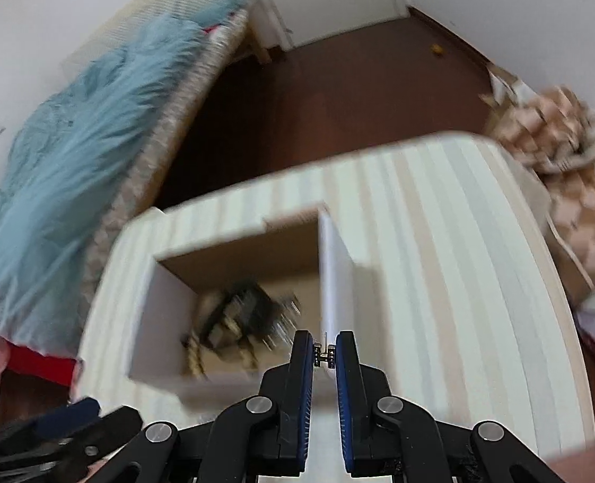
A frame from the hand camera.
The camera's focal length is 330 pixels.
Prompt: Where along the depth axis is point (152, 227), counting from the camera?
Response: 46.4 centimeters

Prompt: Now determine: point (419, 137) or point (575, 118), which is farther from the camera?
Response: point (419, 137)

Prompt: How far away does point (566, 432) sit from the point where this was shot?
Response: 13.5 centimeters

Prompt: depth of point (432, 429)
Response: 6.2 centimeters

